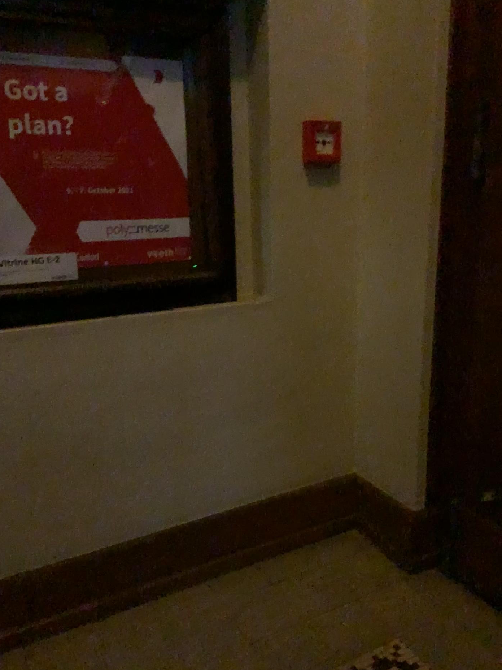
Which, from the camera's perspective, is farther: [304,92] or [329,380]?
[329,380]

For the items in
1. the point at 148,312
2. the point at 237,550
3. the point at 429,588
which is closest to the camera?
the point at 148,312

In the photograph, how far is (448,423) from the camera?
6.48 feet

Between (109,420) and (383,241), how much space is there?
1125mm

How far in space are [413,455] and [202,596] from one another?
2.83 feet

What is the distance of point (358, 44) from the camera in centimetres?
192

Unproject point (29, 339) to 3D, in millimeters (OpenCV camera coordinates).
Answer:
(-636, 12, 1641)

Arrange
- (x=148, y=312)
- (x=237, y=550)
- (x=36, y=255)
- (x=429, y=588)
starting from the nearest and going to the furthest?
1. (x=36, y=255)
2. (x=148, y=312)
3. (x=429, y=588)
4. (x=237, y=550)

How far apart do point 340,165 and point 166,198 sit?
2.05 ft

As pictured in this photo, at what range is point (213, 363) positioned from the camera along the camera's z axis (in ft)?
6.34

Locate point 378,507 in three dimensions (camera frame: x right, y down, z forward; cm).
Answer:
(49, 66, 222)

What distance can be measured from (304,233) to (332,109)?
0.43 meters

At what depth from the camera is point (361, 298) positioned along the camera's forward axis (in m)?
2.13

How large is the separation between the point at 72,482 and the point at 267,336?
79cm

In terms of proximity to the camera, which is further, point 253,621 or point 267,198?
point 267,198

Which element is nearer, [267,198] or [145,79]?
[145,79]

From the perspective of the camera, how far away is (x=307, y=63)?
1.86 meters

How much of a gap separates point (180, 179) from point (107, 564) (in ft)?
4.18

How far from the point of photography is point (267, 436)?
2102mm

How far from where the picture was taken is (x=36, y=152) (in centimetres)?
166

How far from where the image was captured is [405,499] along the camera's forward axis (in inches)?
82.0

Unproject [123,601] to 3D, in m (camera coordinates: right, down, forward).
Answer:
(-0.42, 0.87, 1.89)

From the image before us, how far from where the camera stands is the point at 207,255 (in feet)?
6.11
